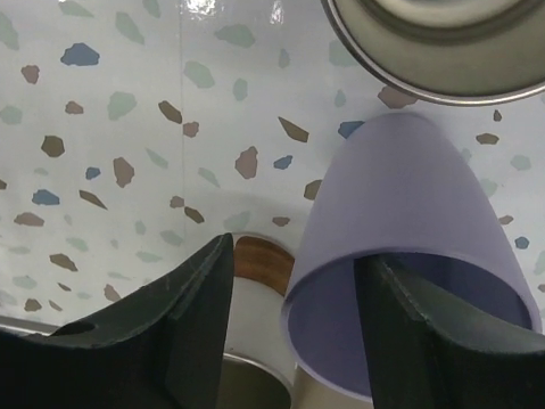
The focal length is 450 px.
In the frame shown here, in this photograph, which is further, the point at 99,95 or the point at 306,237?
the point at 99,95

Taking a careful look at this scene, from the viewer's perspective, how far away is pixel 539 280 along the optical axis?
257 millimetres

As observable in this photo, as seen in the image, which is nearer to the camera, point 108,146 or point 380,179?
point 380,179

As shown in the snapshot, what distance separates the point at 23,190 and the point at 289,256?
164 millimetres

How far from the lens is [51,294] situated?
33.9 cm

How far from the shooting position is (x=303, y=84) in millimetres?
203

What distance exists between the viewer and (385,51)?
11.5 cm

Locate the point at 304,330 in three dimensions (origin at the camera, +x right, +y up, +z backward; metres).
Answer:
(0.011, -0.044, -0.158)

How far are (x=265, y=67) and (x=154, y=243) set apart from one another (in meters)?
0.140

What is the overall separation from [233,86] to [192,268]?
12.0 cm

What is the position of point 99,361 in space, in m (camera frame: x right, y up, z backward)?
(-0.019, -0.018, -0.052)

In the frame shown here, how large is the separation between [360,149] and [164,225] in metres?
0.139

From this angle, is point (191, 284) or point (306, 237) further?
point (306, 237)

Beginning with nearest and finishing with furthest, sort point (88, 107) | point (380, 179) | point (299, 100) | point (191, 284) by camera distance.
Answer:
1. point (191, 284)
2. point (380, 179)
3. point (299, 100)
4. point (88, 107)

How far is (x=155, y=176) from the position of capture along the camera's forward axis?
251mm

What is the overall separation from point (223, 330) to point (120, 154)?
0.148 meters

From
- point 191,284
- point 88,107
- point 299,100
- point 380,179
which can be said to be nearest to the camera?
point 191,284

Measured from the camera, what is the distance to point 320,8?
180 millimetres

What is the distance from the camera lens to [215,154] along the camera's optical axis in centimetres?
23.5

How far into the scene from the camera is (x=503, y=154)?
20.9 cm

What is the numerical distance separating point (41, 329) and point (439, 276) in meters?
0.328

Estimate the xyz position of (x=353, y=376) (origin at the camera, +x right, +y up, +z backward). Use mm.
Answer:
(30, -64, -166)

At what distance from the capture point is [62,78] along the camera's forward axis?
0.723ft
